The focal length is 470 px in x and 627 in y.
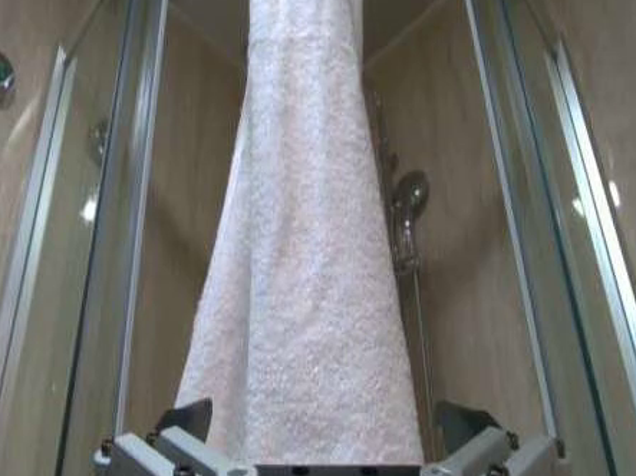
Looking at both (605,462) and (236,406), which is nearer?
(236,406)

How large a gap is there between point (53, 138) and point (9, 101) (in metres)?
0.112

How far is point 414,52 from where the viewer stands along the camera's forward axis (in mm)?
1512

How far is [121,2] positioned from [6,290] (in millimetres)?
479

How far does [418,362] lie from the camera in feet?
3.808

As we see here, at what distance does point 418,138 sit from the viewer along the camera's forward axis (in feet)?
4.572

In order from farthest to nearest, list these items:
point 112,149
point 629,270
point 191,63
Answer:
1. point 191,63
2. point 629,270
3. point 112,149

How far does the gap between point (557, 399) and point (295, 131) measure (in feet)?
1.294

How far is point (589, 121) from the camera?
40.99 inches

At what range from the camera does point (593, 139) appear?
40.03 inches

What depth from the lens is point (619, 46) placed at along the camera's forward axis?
105.3 centimetres

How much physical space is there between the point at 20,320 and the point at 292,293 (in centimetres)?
72.8

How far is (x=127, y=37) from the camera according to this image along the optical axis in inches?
30.90

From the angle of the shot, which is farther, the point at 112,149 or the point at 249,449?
the point at 112,149

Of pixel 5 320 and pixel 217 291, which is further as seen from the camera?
pixel 5 320

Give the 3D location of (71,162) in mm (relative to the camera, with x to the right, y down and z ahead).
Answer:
(-542, -124, 1007)

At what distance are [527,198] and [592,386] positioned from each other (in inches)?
7.83

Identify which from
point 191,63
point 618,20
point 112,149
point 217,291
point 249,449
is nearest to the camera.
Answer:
point 249,449

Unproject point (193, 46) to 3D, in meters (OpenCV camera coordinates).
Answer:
(-0.400, -0.459, 1.493)

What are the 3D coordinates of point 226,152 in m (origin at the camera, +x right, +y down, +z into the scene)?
(-0.286, -0.199, 1.448)

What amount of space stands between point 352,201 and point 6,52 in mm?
1024

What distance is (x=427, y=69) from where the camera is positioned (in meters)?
1.453

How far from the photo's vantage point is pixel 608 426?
544mm
